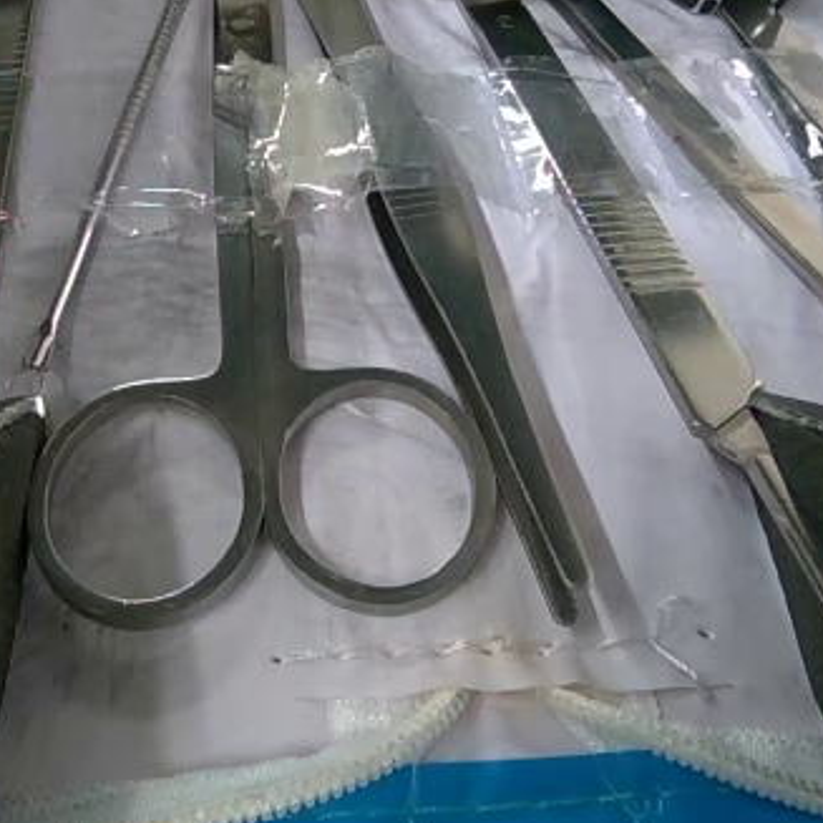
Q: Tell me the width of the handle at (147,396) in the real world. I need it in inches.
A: 0.9 in
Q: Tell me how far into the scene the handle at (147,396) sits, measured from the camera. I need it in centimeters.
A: 10.1 cm
